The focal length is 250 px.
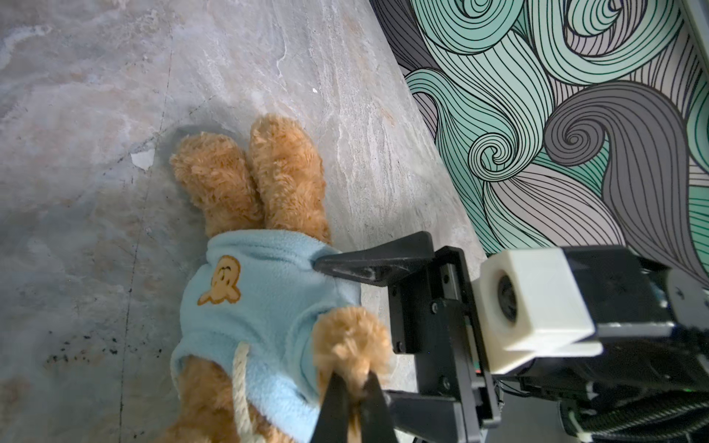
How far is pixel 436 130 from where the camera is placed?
2.189 feet

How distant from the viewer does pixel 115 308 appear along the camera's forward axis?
177mm

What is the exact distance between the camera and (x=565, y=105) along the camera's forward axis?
50.4 cm

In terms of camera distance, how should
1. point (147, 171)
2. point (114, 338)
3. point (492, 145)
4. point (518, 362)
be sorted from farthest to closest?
point (492, 145) > point (147, 171) > point (114, 338) > point (518, 362)

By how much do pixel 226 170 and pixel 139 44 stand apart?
16.1 centimetres

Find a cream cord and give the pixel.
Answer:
(239, 379)

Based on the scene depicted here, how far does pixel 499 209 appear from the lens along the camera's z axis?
0.64m

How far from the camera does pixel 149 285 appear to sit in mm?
192

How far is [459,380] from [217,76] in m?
0.34

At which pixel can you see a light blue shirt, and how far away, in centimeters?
[264, 306], 14.4 centimeters

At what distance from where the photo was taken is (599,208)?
52.8 centimetres

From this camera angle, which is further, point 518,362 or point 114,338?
point 114,338

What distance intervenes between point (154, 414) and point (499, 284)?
0.771 feet

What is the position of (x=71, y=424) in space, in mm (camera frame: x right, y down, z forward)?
(-170, 112, 151)

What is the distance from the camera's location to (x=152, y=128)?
0.732 feet

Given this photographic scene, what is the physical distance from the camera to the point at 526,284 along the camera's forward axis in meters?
0.09

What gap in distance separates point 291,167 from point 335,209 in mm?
149

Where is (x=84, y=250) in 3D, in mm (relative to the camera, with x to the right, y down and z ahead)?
(-187, 15, 174)

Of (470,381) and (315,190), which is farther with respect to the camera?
(315,190)
